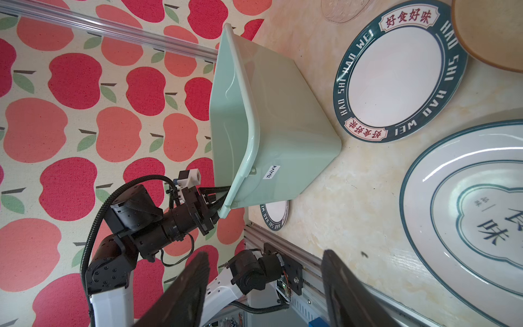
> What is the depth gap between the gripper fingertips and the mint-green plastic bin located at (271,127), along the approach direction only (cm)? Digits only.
20
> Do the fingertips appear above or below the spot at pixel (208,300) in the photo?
above
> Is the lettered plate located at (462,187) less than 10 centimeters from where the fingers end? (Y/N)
N
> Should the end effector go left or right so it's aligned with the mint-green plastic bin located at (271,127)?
right
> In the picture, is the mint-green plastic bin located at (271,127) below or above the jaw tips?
above
